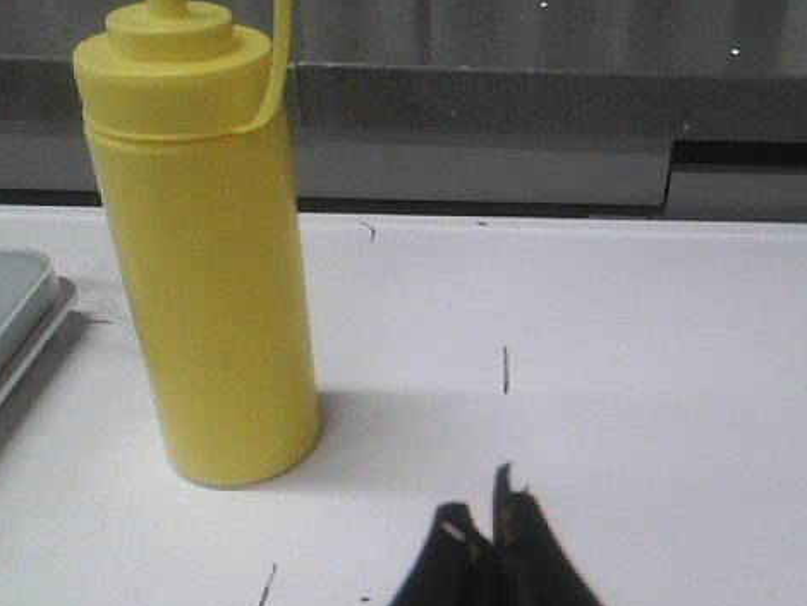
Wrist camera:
Say how far the tool tip is from the bottle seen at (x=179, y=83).
Approximately 18.6 cm.
